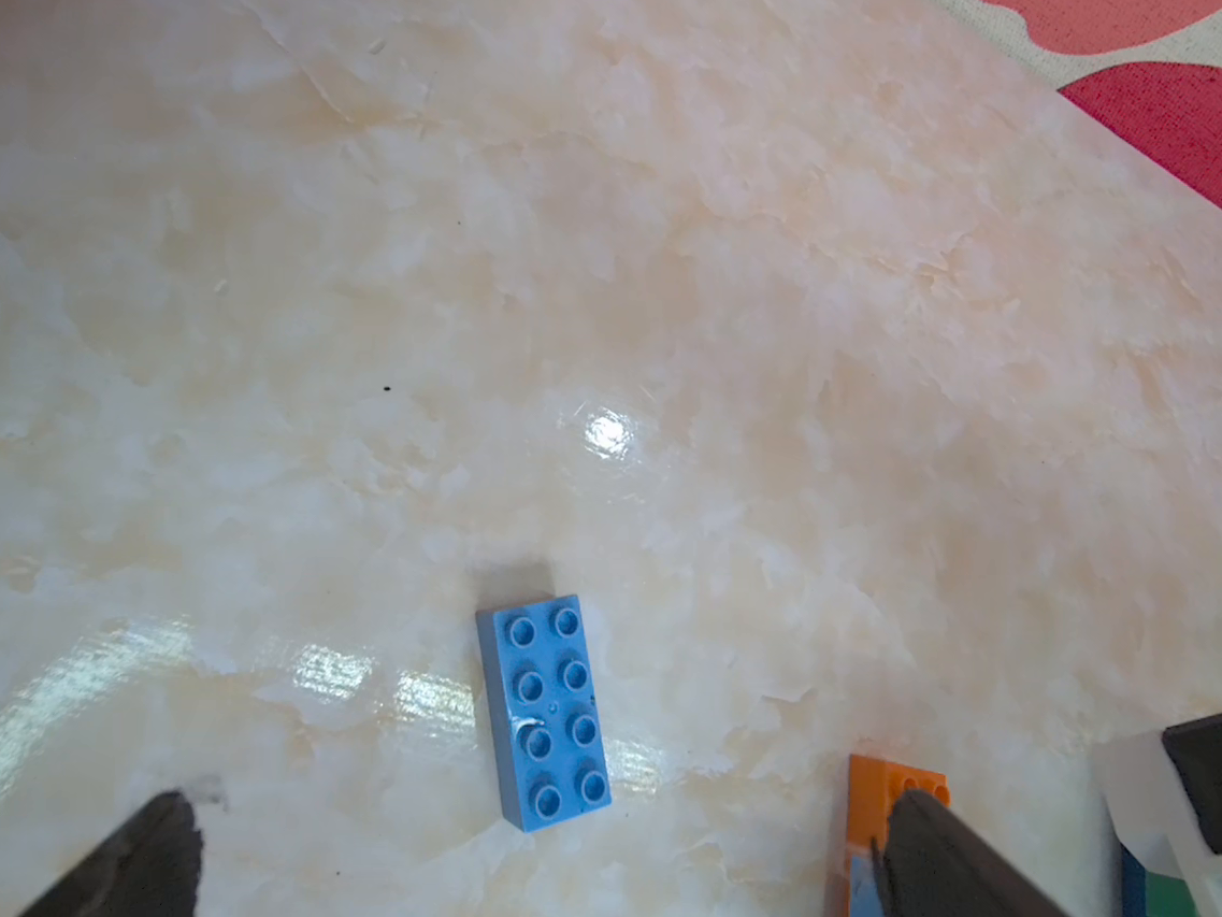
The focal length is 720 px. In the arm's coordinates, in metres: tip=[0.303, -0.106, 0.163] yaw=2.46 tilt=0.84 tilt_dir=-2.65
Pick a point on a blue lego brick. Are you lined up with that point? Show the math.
Blue lego brick: at (542, 717)
Where the gripper would land if lowered vertically: (361, 718)
Offset right in the picture ≈ 0.054 m
Offset up in the picture ≈ 0.000 m
Picture right, in the arm's axes = (cos(yaw), sin(yaw)) = (cos(2.46), sin(2.46)) = (-0.777, 0.630)
Picture up, in the arm's axes = (-sin(yaw), cos(yaw)) = (-0.630, -0.777)
Move = offset right × picture right + offset up × picture up = 0.054 × (-0.777, 0.630) + 0.000 × (-0.630, -0.777) = (-0.042, 0.034) m
Goal = tip + move = (0.303, -0.106) + (-0.042, 0.034) = (0.261, -0.072) m
Distance to move = √((-0.042)² + 0.034²) = 0.054 m
Lined up (within 0.02 m)? 0.054 ≥ 0.02, so no
